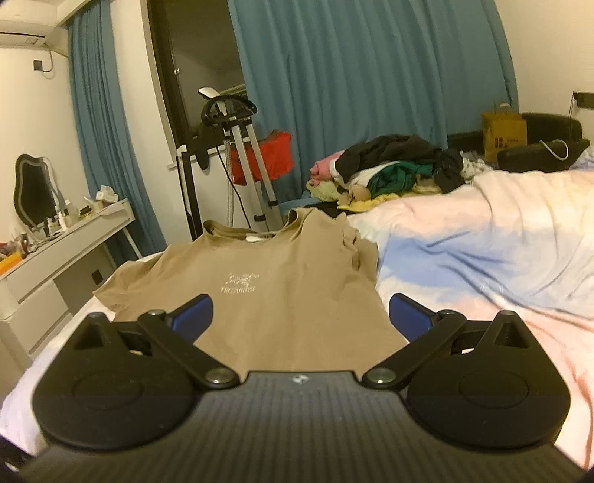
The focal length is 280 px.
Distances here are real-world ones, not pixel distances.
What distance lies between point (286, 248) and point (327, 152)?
1191mm

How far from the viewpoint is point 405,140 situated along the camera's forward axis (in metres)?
1.192

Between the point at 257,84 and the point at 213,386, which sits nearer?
the point at 213,386

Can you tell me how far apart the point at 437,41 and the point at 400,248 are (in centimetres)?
157.3

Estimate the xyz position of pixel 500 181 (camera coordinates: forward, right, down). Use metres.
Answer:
(0.528, 0.474, -0.119)

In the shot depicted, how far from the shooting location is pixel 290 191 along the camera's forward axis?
5.174 ft

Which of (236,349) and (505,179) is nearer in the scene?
(236,349)

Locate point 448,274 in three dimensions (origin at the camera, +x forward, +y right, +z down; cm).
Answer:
(36.5, 21.6, 6.3)

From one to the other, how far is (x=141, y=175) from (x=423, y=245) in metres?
1.875

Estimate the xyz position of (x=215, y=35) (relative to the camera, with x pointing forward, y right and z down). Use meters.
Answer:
(1.465, -0.588, -1.332)

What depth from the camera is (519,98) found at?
1.311 m

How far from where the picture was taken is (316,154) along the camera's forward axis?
156.4 cm

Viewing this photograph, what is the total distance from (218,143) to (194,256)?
4.207 feet

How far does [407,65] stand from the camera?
52.22 inches

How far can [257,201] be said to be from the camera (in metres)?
1.143

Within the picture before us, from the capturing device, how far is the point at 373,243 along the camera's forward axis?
0.441 metres

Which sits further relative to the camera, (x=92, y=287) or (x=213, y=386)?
(x=92, y=287)

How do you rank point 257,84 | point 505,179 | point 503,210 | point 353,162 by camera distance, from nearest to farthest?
point 503,210
point 505,179
point 353,162
point 257,84

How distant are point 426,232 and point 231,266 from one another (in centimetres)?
37.1

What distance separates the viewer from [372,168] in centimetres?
116.3

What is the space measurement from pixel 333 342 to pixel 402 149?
1.050 meters

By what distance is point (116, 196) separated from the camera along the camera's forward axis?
5.105 ft

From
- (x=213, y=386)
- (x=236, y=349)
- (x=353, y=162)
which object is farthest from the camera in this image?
(x=353, y=162)
